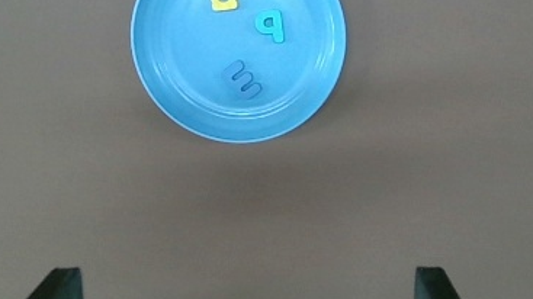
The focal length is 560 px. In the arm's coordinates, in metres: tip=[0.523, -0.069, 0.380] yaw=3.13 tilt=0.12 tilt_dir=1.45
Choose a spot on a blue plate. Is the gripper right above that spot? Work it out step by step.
Blue plate: at (238, 28)
Spot straight below the gripper: (280, 50)
Gap right in the image ≈ -0.039 m
Gap up in the image ≈ 0.023 m
Image right, in the arm's axes = (cos(yaw), sin(yaw)) = (cos(3.13), sin(3.13)) = (-1.000, 0.012)
Image up, in the arm's axes = (-sin(yaw), cos(yaw)) = (-0.012, -1.000)
Move = gap right * image right + gap up * image up = -0.039 * (-1.000, 0.012) + 0.023 * (-0.012, -1.000) = (0.039, -0.023) m
Goal = tip + move = (0.523, -0.069) + (0.039, -0.023) = (0.562, -0.092) m
Distance to move = sqrt(0.039^2 + (-0.023)^2) = 0.045 m
Lined up (within 0.02 m)? 0.045 >= 0.02, so no
